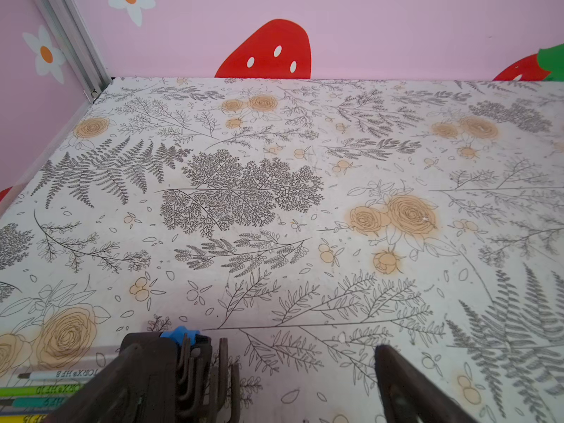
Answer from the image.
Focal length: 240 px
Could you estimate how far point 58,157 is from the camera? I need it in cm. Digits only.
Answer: 24.3
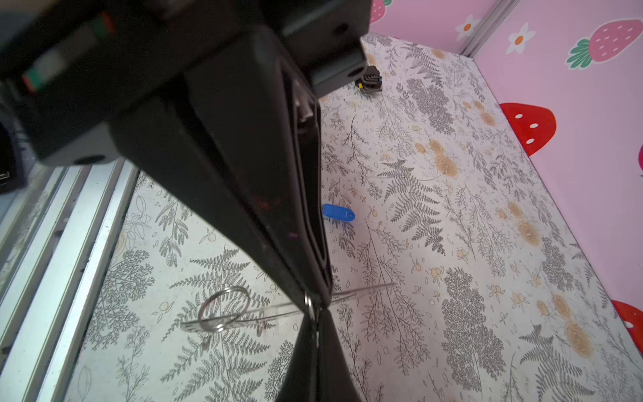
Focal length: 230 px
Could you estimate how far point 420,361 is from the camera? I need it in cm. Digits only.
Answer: 25.4
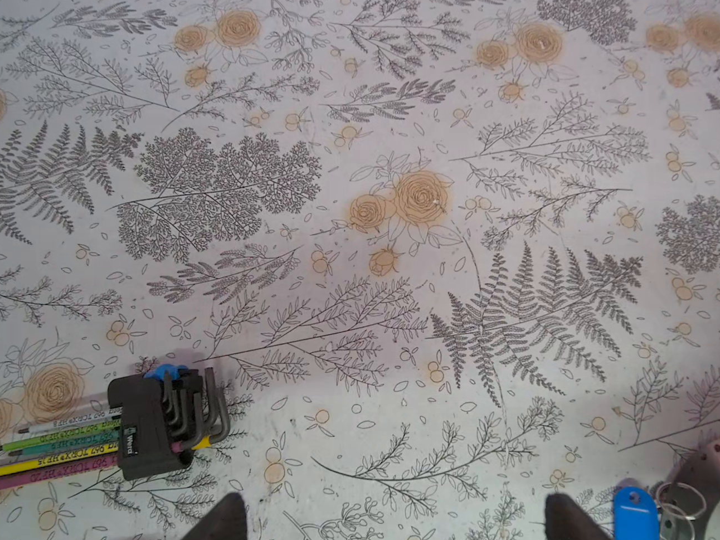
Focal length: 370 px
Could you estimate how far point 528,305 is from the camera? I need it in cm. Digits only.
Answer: 24.7
